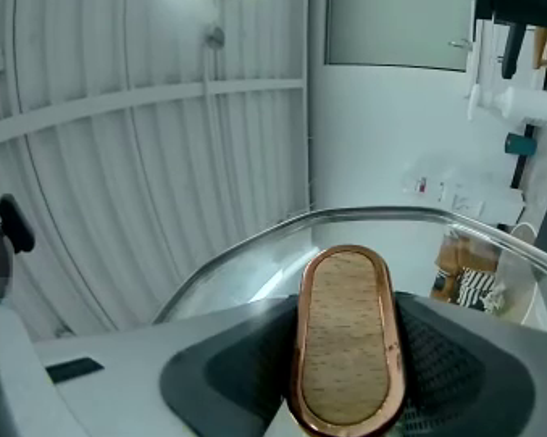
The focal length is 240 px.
distance camera to point (544, 68)	0.86 meters
distance camera to point (165, 181)	2.00 meters
distance camera to point (359, 137)	2.72 meters
distance camera to point (423, 0)	1.55 meters
distance camera to point (202, 262)	2.54 meters
distance camera to point (536, 2)	0.10 meters
